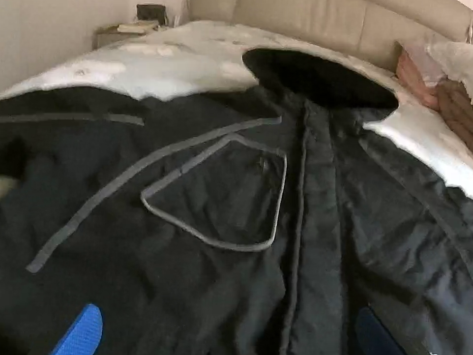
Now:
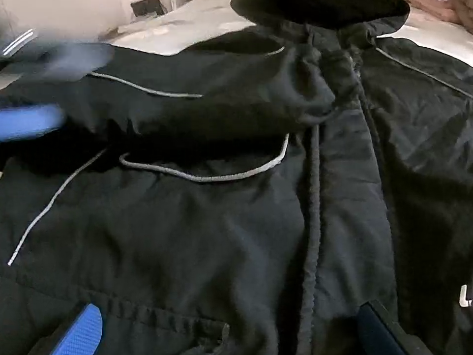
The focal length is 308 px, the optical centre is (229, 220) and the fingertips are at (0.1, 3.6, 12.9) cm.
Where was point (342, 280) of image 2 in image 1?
[309, 333]
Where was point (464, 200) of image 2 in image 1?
[396, 295]
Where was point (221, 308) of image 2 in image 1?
[222, 347]
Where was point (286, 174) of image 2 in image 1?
[274, 251]
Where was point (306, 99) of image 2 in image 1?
[296, 184]
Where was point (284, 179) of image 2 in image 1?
[272, 254]
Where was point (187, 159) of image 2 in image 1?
[198, 218]
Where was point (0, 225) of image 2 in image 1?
[22, 229]
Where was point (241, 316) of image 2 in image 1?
[238, 351]
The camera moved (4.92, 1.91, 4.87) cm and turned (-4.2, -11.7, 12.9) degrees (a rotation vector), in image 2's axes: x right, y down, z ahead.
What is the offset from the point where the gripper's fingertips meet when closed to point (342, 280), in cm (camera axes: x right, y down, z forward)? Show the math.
In image 1: (309, 333)
Lens distortion: too large to triangulate
Estimated depth: about 11.7 cm
Right of the camera: about 4.6 cm
Down from the camera: about 2.4 cm
Offset = (right, down, depth) - fingertips = (4.6, 2.4, 11.7) - (0.1, 3.6, 12.9) = (4.5, -1.2, -1.2) cm
Between the fingers? maybe
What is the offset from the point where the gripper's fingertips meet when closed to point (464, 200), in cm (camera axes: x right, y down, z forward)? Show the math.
In image 1: (396, 295)
Lens distortion: too large to triangulate
Estimated depth: about 12.3 cm
Right of the camera: about 12.0 cm
Down from the camera: about -1.0 cm
Offset = (right, down, depth) - fingertips = (12.0, -1.0, 12.3) - (0.1, 3.6, 12.9) = (11.9, -4.6, -0.6) cm
Between the fingers? no
